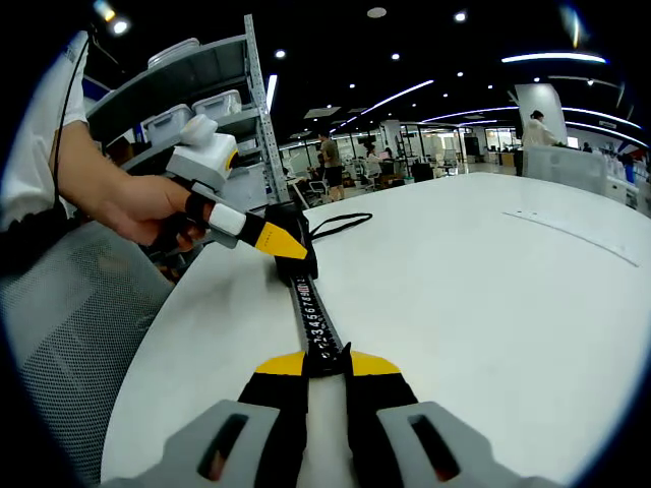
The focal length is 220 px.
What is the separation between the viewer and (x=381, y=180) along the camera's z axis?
14.543 feet

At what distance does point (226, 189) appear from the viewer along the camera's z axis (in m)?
1.064

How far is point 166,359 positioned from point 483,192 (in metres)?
0.680

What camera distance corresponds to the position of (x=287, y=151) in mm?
5348

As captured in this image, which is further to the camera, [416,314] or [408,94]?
[408,94]

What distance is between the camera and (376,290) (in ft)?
0.621

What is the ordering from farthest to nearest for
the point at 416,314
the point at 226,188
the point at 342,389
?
1. the point at 226,188
2. the point at 416,314
3. the point at 342,389

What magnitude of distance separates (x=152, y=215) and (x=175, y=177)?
0.160 ft

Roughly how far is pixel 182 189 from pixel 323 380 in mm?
213

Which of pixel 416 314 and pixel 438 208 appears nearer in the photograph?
pixel 416 314

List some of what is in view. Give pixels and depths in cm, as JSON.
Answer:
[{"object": "case", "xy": [298, 266], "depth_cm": 21.7}, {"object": "numbered blade", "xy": [313, 323], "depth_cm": 14.5}]

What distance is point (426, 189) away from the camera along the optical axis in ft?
1.893

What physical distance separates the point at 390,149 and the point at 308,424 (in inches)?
229.26

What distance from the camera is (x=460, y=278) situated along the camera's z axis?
0.170 meters

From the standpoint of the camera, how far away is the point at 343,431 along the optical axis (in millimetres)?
79

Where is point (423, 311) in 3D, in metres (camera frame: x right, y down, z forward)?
(0.072, 0.045, 0.148)

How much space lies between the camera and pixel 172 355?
0.482ft

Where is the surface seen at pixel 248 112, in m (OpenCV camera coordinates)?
(-0.386, -0.676, 0.828)
